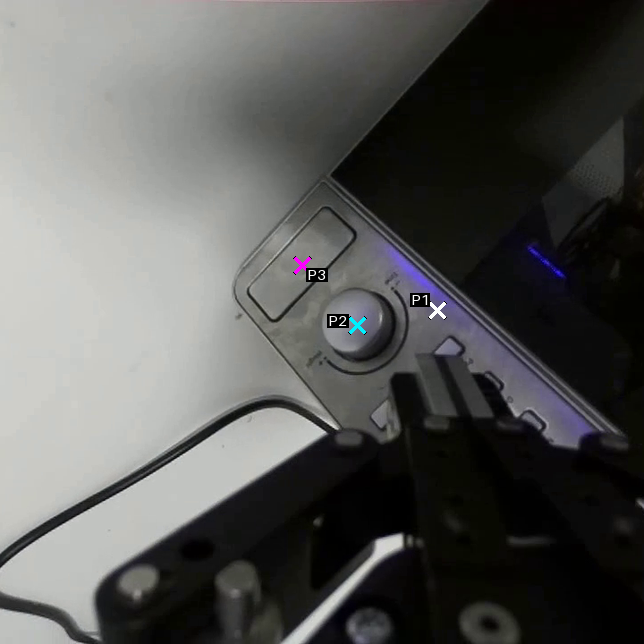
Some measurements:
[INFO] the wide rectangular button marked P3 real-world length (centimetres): 6
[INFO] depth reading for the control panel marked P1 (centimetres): 26
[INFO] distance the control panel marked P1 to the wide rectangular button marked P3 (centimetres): 7
